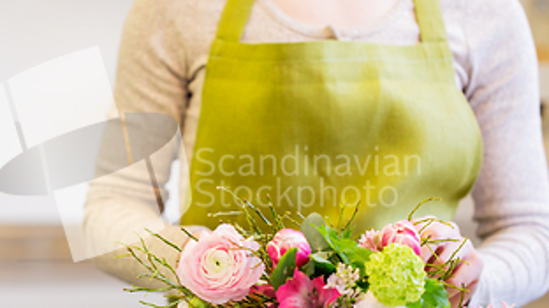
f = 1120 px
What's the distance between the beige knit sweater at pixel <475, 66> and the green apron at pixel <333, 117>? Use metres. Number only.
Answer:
0.174
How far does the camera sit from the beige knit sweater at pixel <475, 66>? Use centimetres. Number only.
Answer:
122.2
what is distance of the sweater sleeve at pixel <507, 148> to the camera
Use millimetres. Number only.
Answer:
1216
